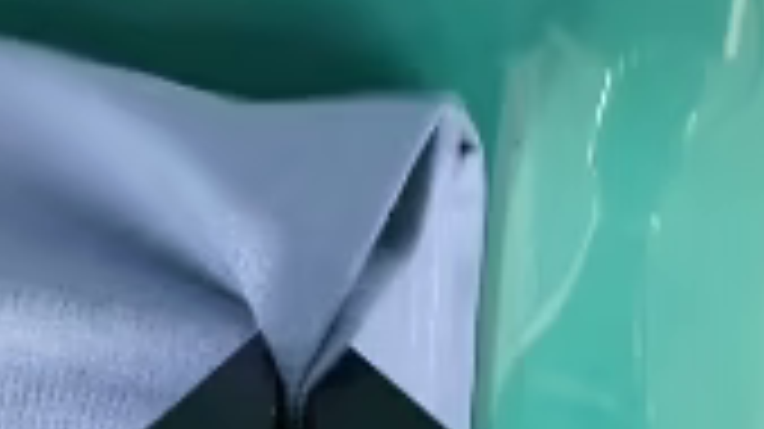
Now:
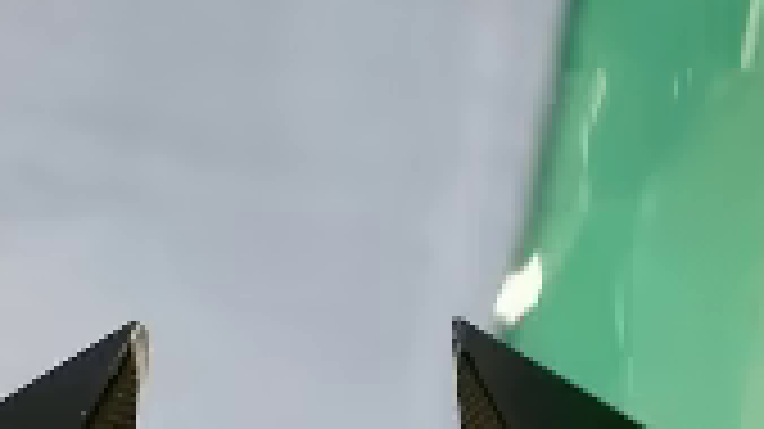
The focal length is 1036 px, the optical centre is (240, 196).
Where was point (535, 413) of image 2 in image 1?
on the gripper
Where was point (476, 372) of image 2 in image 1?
on the gripper
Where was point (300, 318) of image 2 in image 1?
out of view
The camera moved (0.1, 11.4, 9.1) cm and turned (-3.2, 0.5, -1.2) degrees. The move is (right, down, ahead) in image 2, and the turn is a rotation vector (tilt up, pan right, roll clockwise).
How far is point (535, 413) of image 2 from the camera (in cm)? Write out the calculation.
Same point in image 1: it moves with the camera, so can't triangulate
Depth by eye ≈ 12.7 cm
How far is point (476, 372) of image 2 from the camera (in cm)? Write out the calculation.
Same point in image 1: it moves with the camera, so can't triangulate
Depth by eye ≈ 14.5 cm
